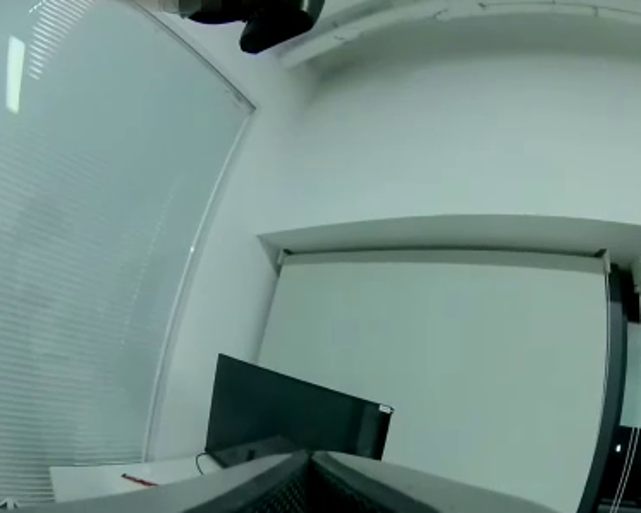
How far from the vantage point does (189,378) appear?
91.5 centimetres

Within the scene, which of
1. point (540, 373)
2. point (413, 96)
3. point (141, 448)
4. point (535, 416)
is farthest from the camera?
point (413, 96)

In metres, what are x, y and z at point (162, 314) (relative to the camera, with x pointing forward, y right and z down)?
(0.883, -0.610, 0.202)

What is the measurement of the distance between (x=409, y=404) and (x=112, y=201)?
124.2cm

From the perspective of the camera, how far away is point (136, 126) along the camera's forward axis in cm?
85.5

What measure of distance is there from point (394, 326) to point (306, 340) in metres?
0.38

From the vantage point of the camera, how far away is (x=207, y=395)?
0.96 metres

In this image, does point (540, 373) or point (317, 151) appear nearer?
point (540, 373)

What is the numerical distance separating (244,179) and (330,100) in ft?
2.60

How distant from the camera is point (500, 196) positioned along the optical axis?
762 millimetres

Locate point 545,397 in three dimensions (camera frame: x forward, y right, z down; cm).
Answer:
(55.4, 67.7, 36.9)

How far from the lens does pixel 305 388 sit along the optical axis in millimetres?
564

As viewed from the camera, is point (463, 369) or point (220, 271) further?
point (220, 271)

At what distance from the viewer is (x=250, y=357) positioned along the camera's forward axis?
117.5 cm

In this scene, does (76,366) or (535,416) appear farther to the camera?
(76,366)

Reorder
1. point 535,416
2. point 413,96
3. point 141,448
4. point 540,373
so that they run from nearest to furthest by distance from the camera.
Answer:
point 535,416 → point 540,373 → point 141,448 → point 413,96

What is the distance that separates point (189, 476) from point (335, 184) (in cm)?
133.2

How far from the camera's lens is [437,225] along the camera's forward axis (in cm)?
87.7

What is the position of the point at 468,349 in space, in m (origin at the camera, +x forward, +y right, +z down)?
(0.738, 0.482, 0.277)

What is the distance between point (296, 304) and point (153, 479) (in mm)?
914

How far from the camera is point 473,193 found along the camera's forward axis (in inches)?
32.09

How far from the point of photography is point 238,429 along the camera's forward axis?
2.148 ft

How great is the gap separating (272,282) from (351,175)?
0.65m
